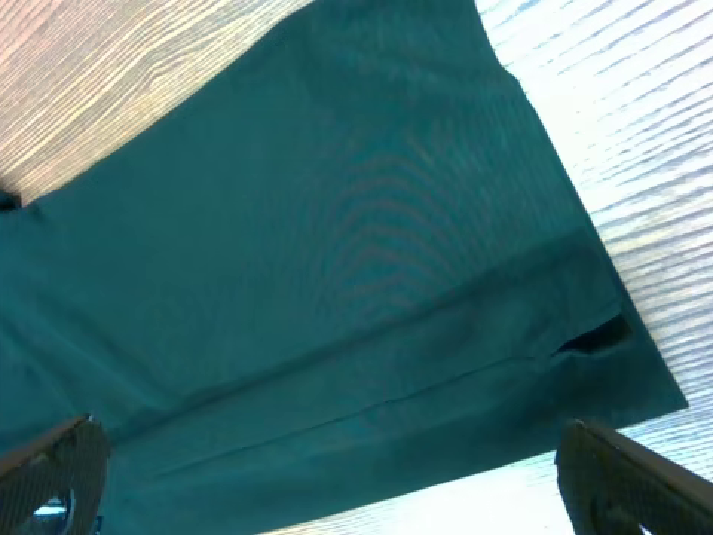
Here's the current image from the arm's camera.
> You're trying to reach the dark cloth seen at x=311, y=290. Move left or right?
Left.
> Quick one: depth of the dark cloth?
About 31.7 centimetres.
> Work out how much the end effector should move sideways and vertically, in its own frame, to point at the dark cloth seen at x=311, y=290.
Left: 1.5 centimetres, then down: 7.5 centimetres.
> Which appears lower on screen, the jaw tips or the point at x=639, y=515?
The point at x=639, y=515.
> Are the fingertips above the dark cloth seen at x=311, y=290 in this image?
No.
